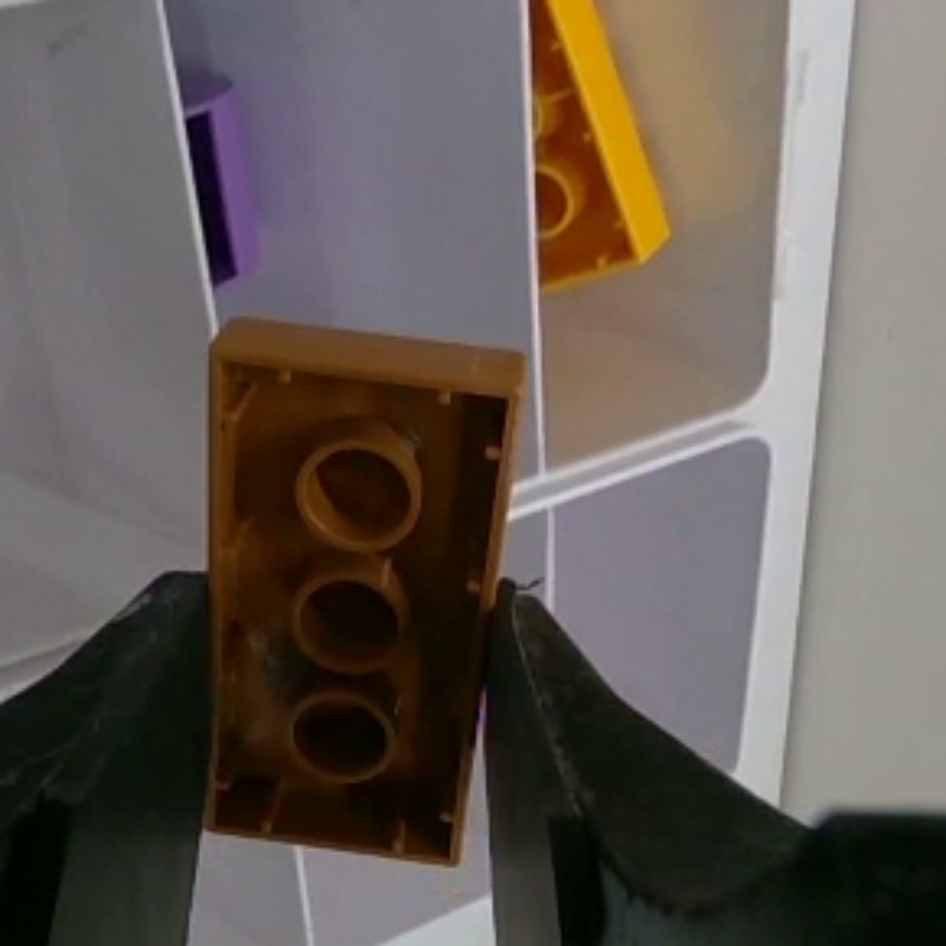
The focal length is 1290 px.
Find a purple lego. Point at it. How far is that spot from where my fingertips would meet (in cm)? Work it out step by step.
Where the fingertips would meet: at (345, 615), depth ≈ 14.9 cm
Purple lego: at (220, 167), depth ≈ 21.1 cm
Ahead = object depth - fingertip depth = 21.1 - 14.9 = 6.2 cm
Right of the fingertips ≈ -2.3 cm
Down from the fingertips ≈ -6.7 cm
Total distance = √(ahead² + right² + down²) = √(6.2² + (-2.3)² + (-6.7)²) = 9.4 cm
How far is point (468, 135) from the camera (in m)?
0.202
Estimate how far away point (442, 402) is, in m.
0.127
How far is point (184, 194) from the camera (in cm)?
17.6
